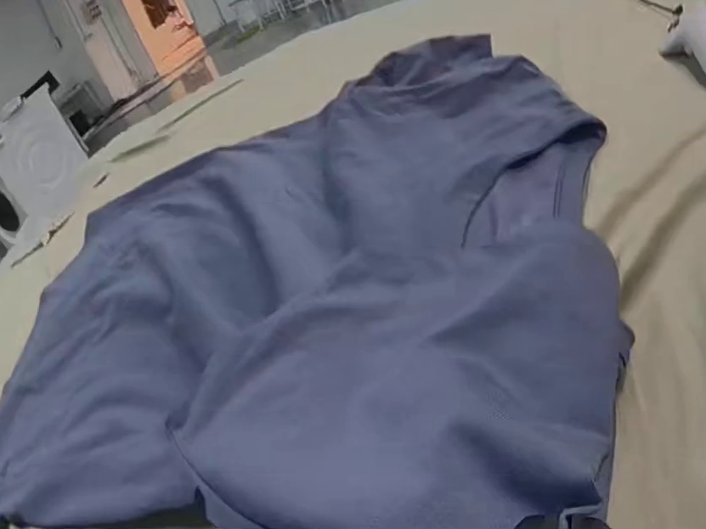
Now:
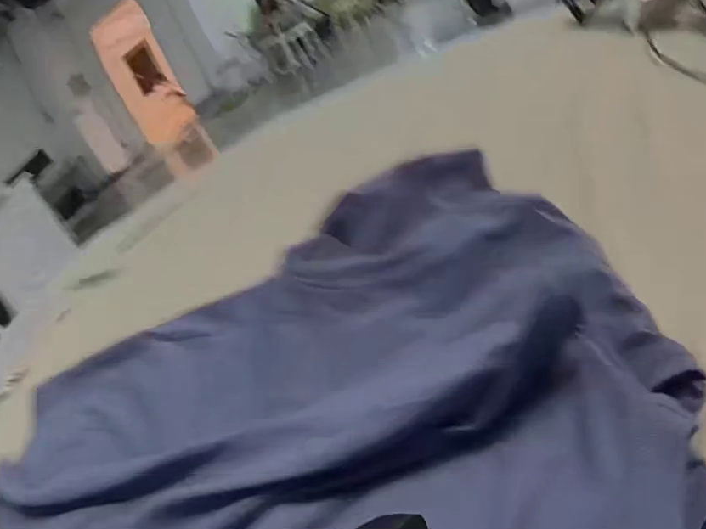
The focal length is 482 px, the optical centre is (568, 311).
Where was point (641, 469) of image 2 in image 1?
[561, 166]
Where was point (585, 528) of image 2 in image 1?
[525, 189]
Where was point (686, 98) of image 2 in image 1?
[641, 18]
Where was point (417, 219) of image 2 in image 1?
[438, 73]
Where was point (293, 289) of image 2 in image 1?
[354, 103]
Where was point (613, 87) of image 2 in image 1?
[591, 10]
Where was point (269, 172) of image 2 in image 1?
[312, 63]
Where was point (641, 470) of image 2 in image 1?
[561, 166]
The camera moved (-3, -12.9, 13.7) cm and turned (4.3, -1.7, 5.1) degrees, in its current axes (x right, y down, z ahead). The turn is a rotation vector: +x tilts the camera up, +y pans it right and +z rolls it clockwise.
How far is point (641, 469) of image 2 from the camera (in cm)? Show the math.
Same point in image 1: (561, 166)
Lens distortion: small
Without the rotation = (561, 166) rotated by (-4.3, 1.7, -5.1) degrees = (564, 205)
Shift in y = 205 − 469 = -264 px
Pixels from centre = 205 − 311 = -106 px
Depth = (focal length × move down − pixels from centre × move ahead) ÷ shift = (482 × (-12.9) − (-106) × 13.7) ÷ (-264) = (-6217.8 − (-1452.2)) ÷ (-264) = -4765.6 ÷ (-264) = 18.1 cm
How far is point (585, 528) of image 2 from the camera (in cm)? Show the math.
Same point in image 1: (525, 189)
Lens distortion: too large to triangulate
Depth by eye ≈ 16.2 cm
